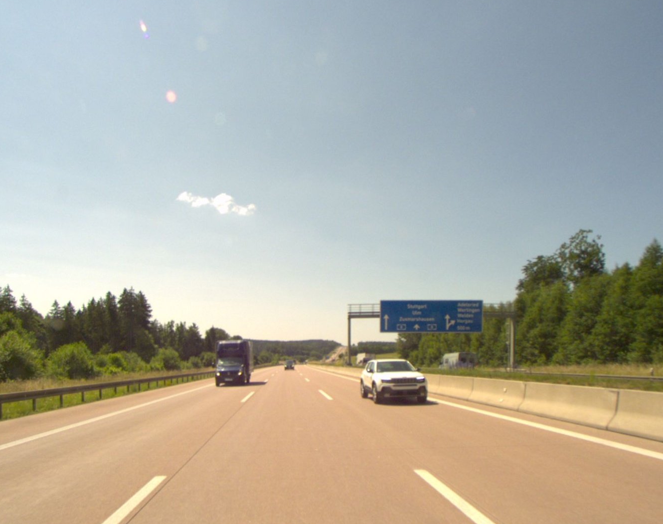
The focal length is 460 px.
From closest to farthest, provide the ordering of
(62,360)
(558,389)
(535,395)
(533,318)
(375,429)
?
(375,429) < (558,389) < (535,395) < (62,360) < (533,318)

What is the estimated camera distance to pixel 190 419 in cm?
1247

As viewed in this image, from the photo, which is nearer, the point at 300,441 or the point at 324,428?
the point at 300,441

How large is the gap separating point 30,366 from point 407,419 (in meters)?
47.3

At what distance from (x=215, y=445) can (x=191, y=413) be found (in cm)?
612

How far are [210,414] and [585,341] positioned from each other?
5588cm

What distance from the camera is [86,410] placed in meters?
15.4

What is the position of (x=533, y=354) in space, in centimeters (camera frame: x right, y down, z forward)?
(3023, 1449, 7189)

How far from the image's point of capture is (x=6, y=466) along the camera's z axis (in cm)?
666

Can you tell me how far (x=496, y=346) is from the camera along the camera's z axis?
81.4 meters

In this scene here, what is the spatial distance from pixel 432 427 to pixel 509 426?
178 centimetres

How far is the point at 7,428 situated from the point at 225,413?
625 cm

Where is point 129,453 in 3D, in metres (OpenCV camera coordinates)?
(-3.83, 3.54, 7.69)

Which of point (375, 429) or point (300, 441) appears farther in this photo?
point (375, 429)

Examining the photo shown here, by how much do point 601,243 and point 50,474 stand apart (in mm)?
85849

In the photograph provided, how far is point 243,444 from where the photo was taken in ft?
28.0

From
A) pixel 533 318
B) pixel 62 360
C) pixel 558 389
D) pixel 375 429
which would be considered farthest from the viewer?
pixel 533 318

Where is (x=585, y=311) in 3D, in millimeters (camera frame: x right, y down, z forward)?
(30892, 6671, 60642)

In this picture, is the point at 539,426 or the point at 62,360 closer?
the point at 539,426

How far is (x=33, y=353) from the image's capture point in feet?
148

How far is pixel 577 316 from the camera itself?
206ft

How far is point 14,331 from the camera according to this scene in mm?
45396

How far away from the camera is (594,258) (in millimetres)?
80188
